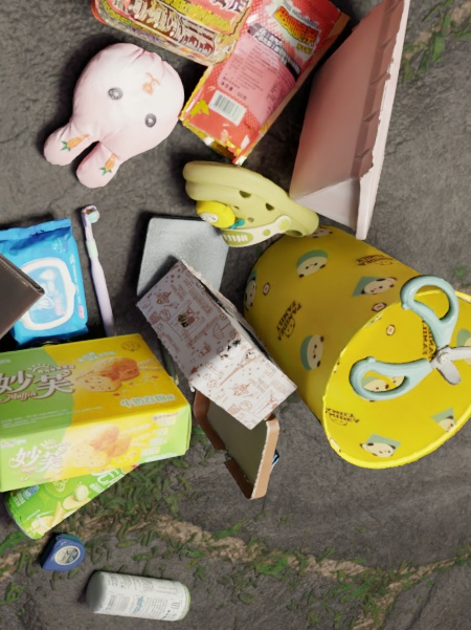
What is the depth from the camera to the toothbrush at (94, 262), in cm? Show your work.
Edges: (89, 205), (106, 335)
True size parallel to the image plane ≈ 15.4 cm
Size in the image = √((106 − 89)² + (335 − 205)²) = 131 px
Focal length ≈ 960 px
Distance from the camera = focal length × true size ÷ size in the image = 960 × 15.4 ÷ 131 = 112.9 cm
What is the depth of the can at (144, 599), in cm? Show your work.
Edges: (85, 590), (189, 604)
True size parallel to the image plane ≈ 15.1 cm
Size in the image = √((189 − 85)² + (604 − 590)²) = 105 px
Distance from the camera = focal length × true size ÷ size in the image = 960 × 15.1 ÷ 105 = 138.1 cm
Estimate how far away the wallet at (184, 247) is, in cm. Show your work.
Edges: (142, 256), (226, 256)
True size parallel to the image plane ≈ 10.1 cm
Size in the image = 226 − 142 = 84 px
Distance from the camera = focal length × true size ÷ size in the image = 960 × 10.1 ÷ 84 = 115.4 cm
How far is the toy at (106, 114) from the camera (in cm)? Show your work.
Edges: (160, 56), (78, 180)
True size parallel to the image plane ≈ 15.7 cm
Size in the image = √((160 − 78)² + (180 − 56)²) = 149 px
Distance from the camera = focal length × true size ÷ size in the image = 960 × 15.7 ÷ 149 = 101.2 cm
